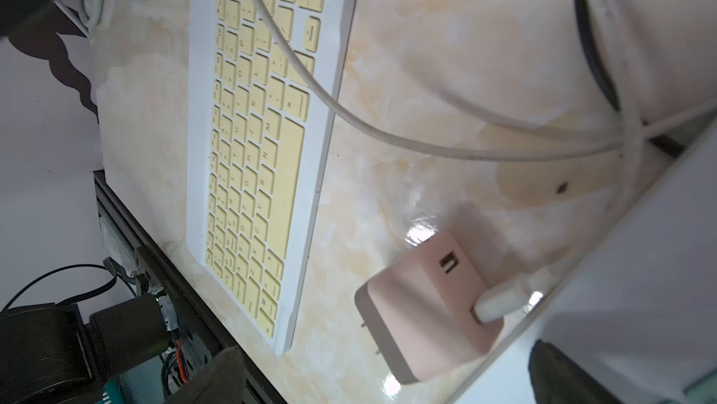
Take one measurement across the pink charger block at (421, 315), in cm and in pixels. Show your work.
Actual span ≈ 4.9 cm
Edge pixels: (376, 342), (482, 281)
Span in the image = √((482 − 376)² + (342 − 281)²) = 122 px
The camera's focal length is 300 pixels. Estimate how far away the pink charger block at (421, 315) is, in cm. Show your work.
Depth = focal length × actual span ÷ span in the image = 300 × 4.9 ÷ 122 = 12.0 cm
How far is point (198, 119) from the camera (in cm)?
23.6
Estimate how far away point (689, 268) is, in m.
0.079
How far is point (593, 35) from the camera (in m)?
0.087
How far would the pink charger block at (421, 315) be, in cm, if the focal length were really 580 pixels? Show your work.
Depth = focal length × actual span ÷ span in the image = 580 × 4.9 ÷ 122 = 23.3 cm
